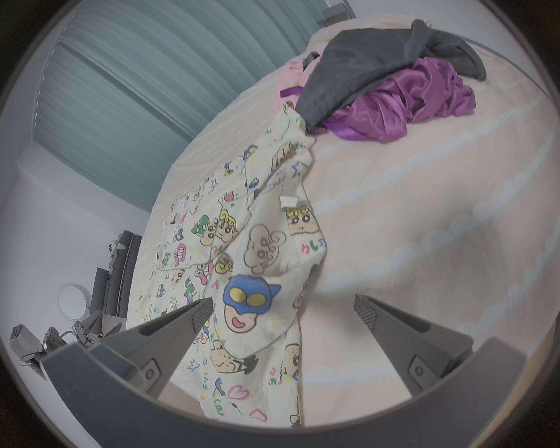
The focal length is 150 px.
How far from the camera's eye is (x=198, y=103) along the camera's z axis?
1.02m

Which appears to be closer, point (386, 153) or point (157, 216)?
point (386, 153)

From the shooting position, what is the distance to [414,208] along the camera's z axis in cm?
10.3

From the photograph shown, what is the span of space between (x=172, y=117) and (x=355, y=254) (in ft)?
5.75

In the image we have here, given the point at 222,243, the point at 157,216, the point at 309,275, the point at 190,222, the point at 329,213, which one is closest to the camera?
the point at 309,275

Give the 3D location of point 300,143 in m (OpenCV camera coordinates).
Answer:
(0.027, -0.104, 0.180)

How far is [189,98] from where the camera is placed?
0.96m

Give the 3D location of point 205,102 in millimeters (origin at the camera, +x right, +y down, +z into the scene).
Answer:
(-658, -1084, 1034)

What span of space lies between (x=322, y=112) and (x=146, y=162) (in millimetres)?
2043

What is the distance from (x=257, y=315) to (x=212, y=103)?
1.60 m

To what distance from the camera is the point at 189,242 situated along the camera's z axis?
0.28m

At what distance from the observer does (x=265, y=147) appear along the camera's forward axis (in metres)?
0.22

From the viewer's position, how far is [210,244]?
0.758ft

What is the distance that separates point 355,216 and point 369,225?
1.6 cm

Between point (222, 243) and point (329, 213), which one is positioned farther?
point (222, 243)

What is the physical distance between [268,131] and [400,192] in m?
0.23

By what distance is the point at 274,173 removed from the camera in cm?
18.4

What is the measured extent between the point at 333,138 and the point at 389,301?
0.666 feet

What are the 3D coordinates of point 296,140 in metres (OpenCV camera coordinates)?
(0.024, -0.119, 0.198)

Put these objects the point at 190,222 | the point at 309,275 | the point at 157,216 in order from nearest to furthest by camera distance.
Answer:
the point at 309,275
the point at 190,222
the point at 157,216

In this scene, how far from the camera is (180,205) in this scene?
0.44 meters

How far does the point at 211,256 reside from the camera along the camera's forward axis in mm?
217
